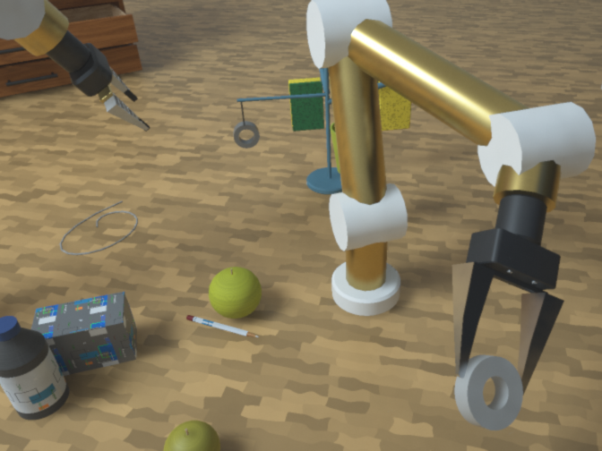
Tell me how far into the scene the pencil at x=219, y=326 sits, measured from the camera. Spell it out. eighty-three centimetres
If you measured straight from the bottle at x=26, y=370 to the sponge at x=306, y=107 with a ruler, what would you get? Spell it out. seventy-four centimetres
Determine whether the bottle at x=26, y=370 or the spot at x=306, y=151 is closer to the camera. the bottle at x=26, y=370
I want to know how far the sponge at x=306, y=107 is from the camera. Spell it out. one hundred sixteen centimetres
